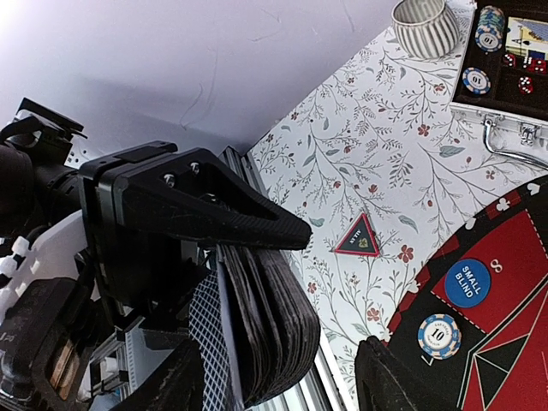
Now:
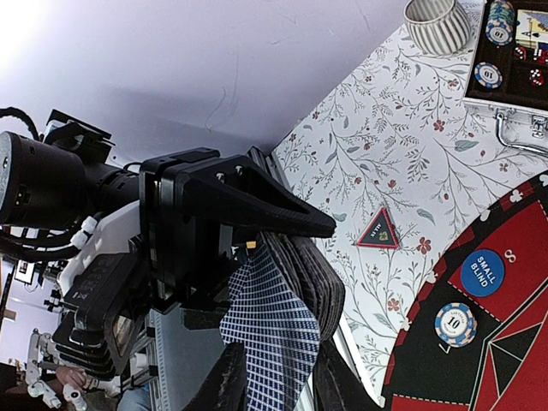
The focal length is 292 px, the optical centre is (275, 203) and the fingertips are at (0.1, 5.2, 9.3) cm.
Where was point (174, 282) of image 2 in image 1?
[128, 301]
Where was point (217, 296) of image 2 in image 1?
[179, 313]
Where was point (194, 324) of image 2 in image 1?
[157, 345]
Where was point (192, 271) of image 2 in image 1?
[149, 286]
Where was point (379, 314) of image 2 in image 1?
[358, 324]
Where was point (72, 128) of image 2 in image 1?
[30, 122]
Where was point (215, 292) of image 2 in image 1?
[178, 307]
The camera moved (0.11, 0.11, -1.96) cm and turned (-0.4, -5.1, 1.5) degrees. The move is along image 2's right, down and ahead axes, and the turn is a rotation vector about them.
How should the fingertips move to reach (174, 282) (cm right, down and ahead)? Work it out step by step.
Same point in image 1: (128, 301)
Lens distortion: too large to triangulate
Depth by eye ≈ 15.8 cm
Right of the camera ≈ -5.8 cm
Down from the camera ≈ 4.6 cm
Offset = (right, down, depth) − fingertips = (-5.8, 4.6, 15.8) − (0.1, 5.2, 9.3) = (-5.9, -0.6, 6.5) cm
If I closed now, would that point be between the fingertips? no
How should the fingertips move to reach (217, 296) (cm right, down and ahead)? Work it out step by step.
Same point in image 1: (179, 313)
Lens distortion: too large to triangulate
Depth by eye ≈ 16.9 cm
Right of the camera ≈ -3.5 cm
Down from the camera ≈ 5.7 cm
Offset = (right, down, depth) − fingertips = (-3.5, 5.7, 16.9) − (0.1, 5.2, 9.3) = (-3.6, 0.5, 7.6) cm
If I closed now, would that point be between the fingertips? no
